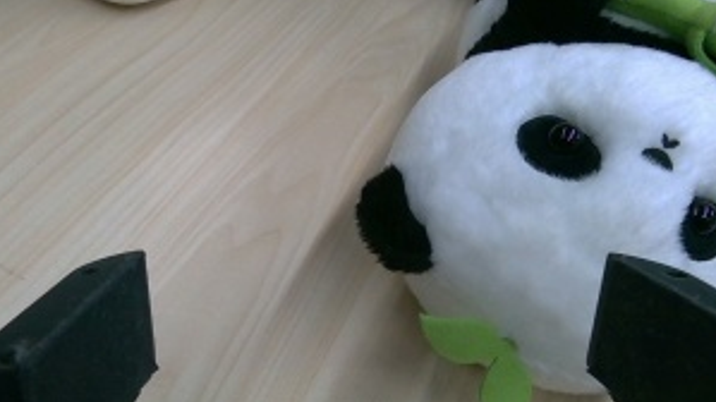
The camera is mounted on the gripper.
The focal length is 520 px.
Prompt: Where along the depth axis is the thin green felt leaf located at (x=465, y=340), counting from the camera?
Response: 170 millimetres from the camera.

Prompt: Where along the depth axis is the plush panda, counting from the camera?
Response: 159 millimetres from the camera.

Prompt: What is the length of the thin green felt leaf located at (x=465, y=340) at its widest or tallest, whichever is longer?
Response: It comes to about 29 millimetres.

